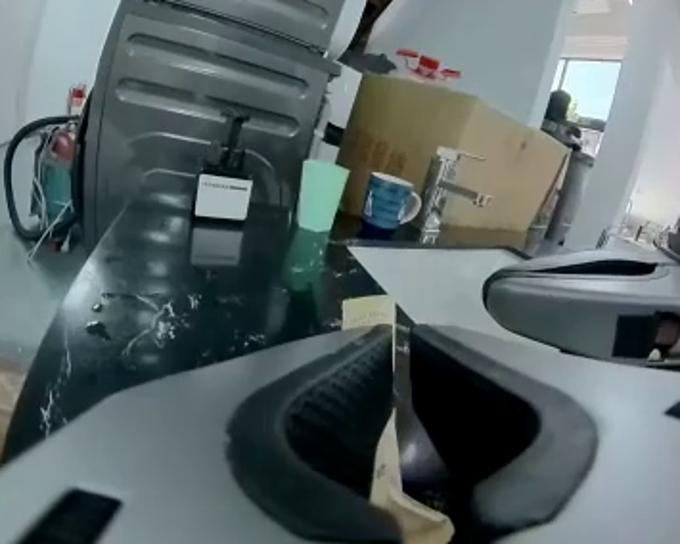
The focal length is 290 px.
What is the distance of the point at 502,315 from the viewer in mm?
119

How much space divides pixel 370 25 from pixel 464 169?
1.979m

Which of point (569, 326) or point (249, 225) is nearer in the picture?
point (569, 326)

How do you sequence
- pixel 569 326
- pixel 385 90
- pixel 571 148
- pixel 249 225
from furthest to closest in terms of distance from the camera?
pixel 571 148, pixel 385 90, pixel 249 225, pixel 569 326

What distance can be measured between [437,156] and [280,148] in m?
0.376

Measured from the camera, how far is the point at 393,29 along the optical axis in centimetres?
153.0

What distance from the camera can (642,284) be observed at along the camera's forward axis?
7.9 cm

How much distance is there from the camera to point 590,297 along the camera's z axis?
3.44 inches

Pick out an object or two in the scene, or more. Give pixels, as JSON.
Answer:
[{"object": "tube", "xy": [387, 435]}]

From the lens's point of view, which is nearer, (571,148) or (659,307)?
(659,307)

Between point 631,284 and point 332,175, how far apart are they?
14.30 inches

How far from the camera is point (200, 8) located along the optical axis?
413 mm

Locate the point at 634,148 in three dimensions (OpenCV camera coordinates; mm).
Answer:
(1563, -560, 940)

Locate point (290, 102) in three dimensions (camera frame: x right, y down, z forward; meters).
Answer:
(-0.130, -0.378, 0.592)

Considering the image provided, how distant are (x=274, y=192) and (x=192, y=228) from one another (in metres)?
0.417

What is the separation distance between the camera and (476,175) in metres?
0.583

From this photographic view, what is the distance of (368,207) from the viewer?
0.454 m

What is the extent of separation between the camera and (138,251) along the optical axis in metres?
0.257
